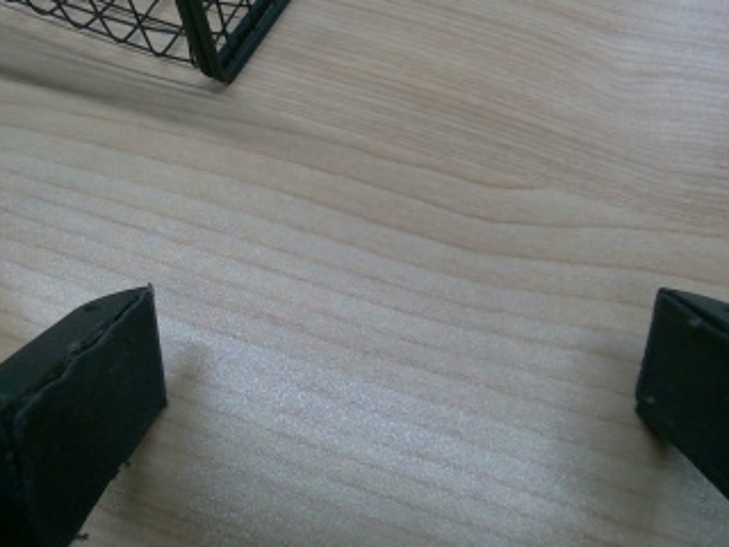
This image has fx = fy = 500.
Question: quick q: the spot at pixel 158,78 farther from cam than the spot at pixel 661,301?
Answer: yes

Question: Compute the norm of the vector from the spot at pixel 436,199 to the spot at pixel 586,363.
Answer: 4.8 centimeters

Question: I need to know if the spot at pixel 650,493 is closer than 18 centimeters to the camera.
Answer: yes

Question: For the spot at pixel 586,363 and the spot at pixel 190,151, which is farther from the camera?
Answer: the spot at pixel 190,151

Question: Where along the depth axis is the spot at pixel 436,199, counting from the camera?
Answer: 11.7 centimeters

